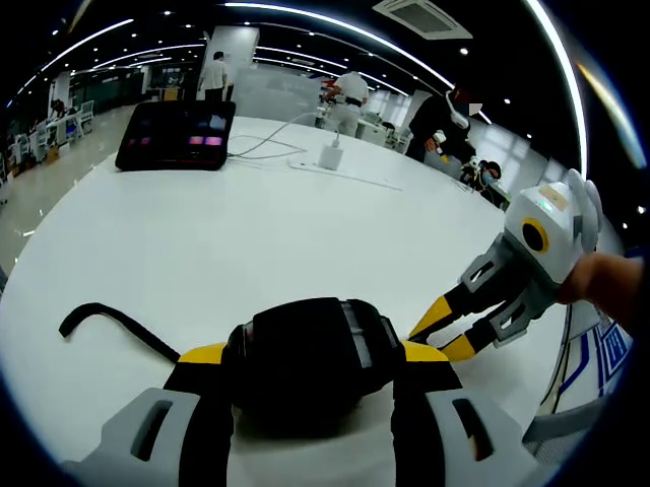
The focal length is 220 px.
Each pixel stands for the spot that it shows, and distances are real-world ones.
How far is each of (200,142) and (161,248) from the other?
0.235 meters

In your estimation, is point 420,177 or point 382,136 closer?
point 420,177

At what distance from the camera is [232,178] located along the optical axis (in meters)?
0.318

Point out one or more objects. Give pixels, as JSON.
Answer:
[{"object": "black strap", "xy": [95, 308]}]

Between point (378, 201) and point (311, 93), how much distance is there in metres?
0.850

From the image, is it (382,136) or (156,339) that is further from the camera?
(382,136)

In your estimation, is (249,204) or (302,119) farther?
(302,119)

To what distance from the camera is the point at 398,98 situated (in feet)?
16.225

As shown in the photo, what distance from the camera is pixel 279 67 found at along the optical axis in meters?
4.720

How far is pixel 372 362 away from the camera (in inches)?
3.06

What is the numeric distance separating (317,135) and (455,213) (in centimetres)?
58.9

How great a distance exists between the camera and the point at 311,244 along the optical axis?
0.814 feet

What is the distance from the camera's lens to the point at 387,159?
31.93 inches

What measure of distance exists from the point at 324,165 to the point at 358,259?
11.06 inches

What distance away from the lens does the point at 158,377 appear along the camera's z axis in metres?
0.092

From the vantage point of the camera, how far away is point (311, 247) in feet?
0.797

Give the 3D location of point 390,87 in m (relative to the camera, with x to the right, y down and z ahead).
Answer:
(2.143, -4.736, 4.864)

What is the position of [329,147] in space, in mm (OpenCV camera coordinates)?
(23, -213, 430)
